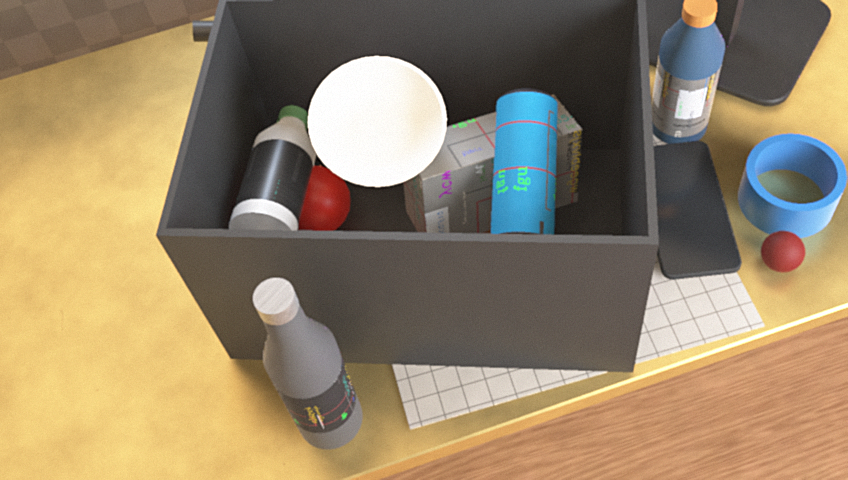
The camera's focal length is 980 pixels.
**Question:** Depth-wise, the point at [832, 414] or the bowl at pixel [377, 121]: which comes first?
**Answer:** That would be the bowl at pixel [377, 121].

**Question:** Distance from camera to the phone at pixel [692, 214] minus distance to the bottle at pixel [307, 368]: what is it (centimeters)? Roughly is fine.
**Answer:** It's 21 centimeters deeper.

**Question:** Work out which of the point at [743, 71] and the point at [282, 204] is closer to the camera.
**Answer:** Pretty sure it's the point at [282, 204].

